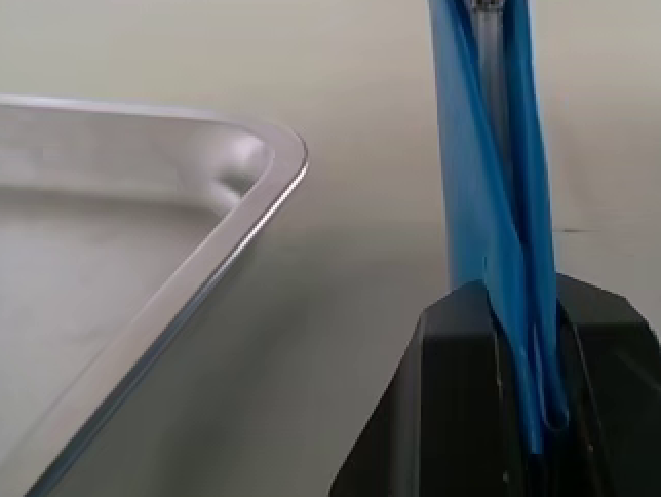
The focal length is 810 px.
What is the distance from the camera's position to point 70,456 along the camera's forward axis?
0.524ft

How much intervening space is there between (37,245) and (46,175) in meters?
0.048

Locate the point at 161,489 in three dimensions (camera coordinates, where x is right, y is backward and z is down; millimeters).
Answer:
(-34, -173, 49)

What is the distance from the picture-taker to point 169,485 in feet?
0.569

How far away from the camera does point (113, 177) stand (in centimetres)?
30.6

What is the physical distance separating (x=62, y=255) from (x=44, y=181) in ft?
0.191

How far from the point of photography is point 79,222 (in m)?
0.288

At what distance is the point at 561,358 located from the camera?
0.235 ft

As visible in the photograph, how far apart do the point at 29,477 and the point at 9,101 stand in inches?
8.03

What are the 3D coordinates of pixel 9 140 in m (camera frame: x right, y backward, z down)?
(-0.120, -0.321, -0.041)

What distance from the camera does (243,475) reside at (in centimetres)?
17.3

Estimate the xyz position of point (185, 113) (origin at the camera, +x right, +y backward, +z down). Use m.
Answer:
(-0.050, -0.292, -0.048)

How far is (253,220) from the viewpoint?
0.727 ft

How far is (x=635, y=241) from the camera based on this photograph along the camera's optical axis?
0.246 meters

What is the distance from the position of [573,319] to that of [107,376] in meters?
0.123

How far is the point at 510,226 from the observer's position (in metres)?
0.080
